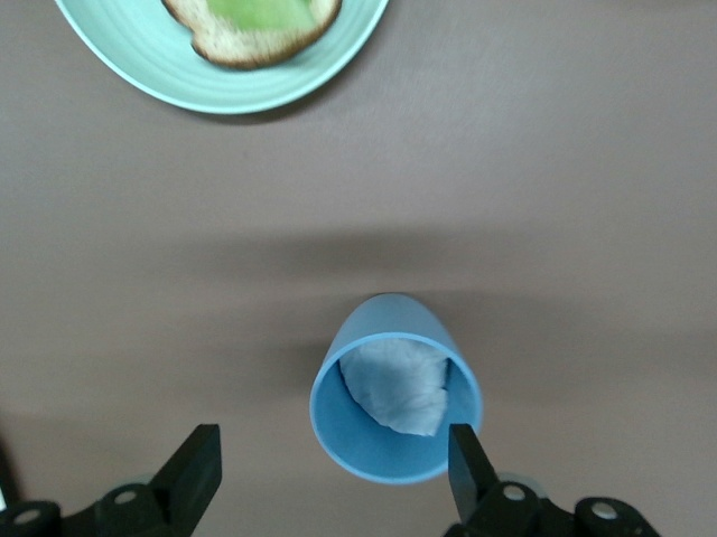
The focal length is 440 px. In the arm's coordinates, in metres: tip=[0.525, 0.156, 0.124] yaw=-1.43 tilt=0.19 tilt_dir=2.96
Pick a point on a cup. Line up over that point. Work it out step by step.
Cup: pixel (382, 455)
Where the gripper would land: (358, 313)
Gap right in the image ≈ 0.018 m
Gap up in the image ≈ -0.047 m
Image right, in the arm's axes = (cos(yaw), sin(yaw)) = (cos(-1.43), sin(-1.43)) = (0.140, -0.990)
Image up, in the arm's axes = (-sin(yaw), cos(yaw)) = (0.990, 0.140)
Move = gap right · image right + gap up · image up = 0.018 · (0.140, -0.990) + (-0.047) · (0.990, 0.140) = (-0.044, -0.024) m
New position = tip + move = (0.525, 0.156) + (-0.044, -0.024) = (0.481, 0.132) m
Length of the move = √((-0.044)² + (-0.024)²) = 0.050 m
Lined up before the move (within 0.02 m)? 0.050 ≥ 0.02, so no
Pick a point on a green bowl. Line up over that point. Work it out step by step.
Green bowl: pixel (132, 34)
Where the gripper would land: (358, 313)
Gap right in the image ≈ -0.127 m
Gap up in the image ≈ 0.173 m
Image right, in the arm's axes = (cos(yaw), sin(yaw)) = (cos(-1.43), sin(-1.43)) = (0.140, -0.990)
Image up, in the arm's axes = (-sin(yaw), cos(yaw)) = (0.990, 0.140)
Move = gap right · image right + gap up · image up = -0.127 · (0.140, -0.990) + 0.173 · (0.990, 0.140) = (0.153, 0.150) m
New position = tip + move = (0.525, 0.156) + (0.153, 0.150) = (0.678, 0.306) m
Length of the move = √(0.153² + 0.150²) = 0.214 m
Lined up before the move (within 0.02 m)? 0.214 ≥ 0.02, so no
